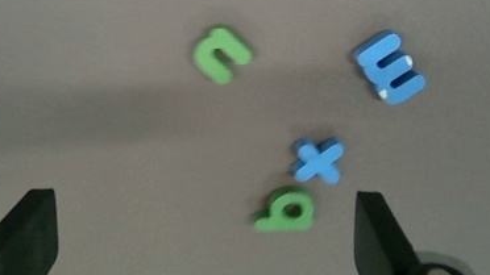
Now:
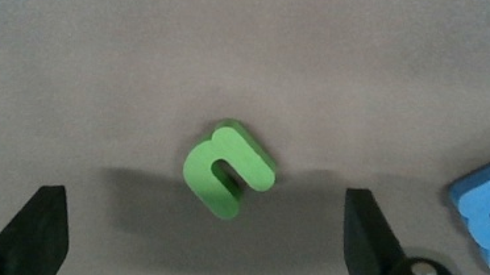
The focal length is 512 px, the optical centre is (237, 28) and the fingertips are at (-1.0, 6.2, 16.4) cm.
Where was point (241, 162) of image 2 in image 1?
[230, 48]
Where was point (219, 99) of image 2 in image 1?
[212, 12]
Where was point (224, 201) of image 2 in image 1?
[220, 73]
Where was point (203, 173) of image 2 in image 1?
[205, 57]
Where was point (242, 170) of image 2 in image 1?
[230, 53]
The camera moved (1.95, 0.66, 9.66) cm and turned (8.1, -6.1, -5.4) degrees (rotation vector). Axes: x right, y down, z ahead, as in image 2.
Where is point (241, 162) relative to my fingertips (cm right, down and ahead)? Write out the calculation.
In image 1: (230, 48)
Lens distortion: small
Without the rotation = (230, 48) rotated by (-8.1, 6.1, 5.4) degrees = (280, 123)
Disparity in x = 280 - 241 = 39 px
Pixels from centre = 280 - 237 = 43 px
Depth = (focal length * move right - pixels from centre * move ahead) / disparity = (512 * 1.95 - 43 * 9.66) / 39 = (998.4 - 415.38) / 39 = 583.02 / 39 = 14.9 cm
Right of the camera = (x - centre x) * depth / focal length = (241 - 237) * 14.9 / 512 = 0.1 cm
Down from the camera = (y - centre y) * depth / focal length = (162 - 28) * 14.9 / 512 = 3.9 cm
From the fingertips = (right, down, depth) - fingertips = (0.1, 3.9, 14.9) - (-1.0, 6.2, 16.4) = (1.1, -2.3, -1.5) cm
Is that point where the fingertips would close? no
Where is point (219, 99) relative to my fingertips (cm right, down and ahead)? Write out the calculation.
In image 1: (212, 12)
Lens distortion: small
Without the rotation = (212, 12) rotated by (-8.1, 6.1, 5.4) degrees = (265, 85)
Disparity in x = 265 - 219 = 46 px
Pixels from centre = 265 - 237 = 28 px
Depth = (focal length * move right - pixels from centre * move ahead) / disparity = (512 * 1.95 - 28 * 9.66) / 46 = (998.4 - 270.48) / 46 = 727.92 / 46 = 15.8 cm
Right of the camera = (x - centre x) * depth / focal length = (219 - 237) * 15.8 / 512 = -0.6 cm
Down from the camera = (y - centre y) * depth / focal length = (99 - 28) * 15.8 / 512 = 2.2 cm
From the fingertips = (right, down, depth) - fingertips = (-0.6, 2.2, 15.8) - (-1.0, 6.2, 16.4) = (0.4, -4.0, -0.6) cm
Is that point where the fingertips would close? no
